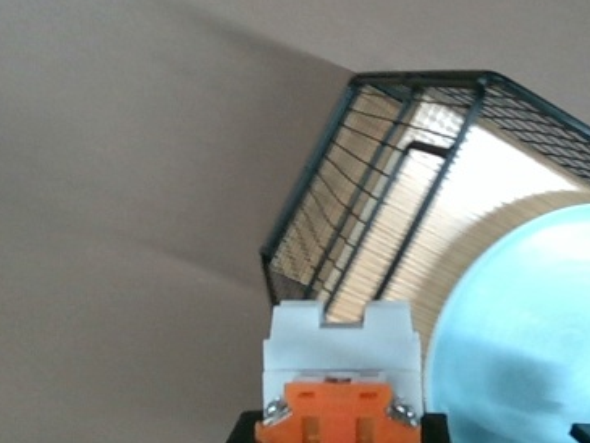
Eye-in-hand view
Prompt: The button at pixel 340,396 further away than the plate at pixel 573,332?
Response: No.

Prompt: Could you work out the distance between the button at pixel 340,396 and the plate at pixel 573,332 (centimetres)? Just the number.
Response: 25.4

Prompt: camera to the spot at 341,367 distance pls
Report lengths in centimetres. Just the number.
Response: 14.7

